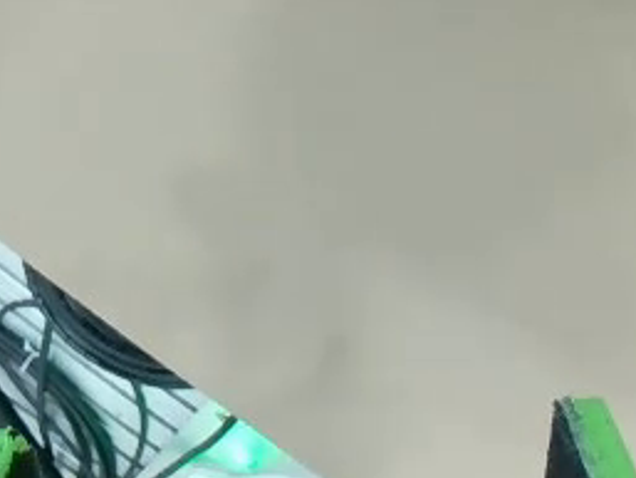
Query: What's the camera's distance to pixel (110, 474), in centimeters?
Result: 65.9 centimeters.
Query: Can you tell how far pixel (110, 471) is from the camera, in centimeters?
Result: 65.7 centimeters.
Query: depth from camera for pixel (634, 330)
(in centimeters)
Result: 29.4 centimeters.
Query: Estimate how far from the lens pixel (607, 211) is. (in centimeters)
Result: 27.4 centimeters.
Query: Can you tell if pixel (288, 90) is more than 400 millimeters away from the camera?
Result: No.
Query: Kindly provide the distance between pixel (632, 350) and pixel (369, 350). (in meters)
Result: 0.097 meters.
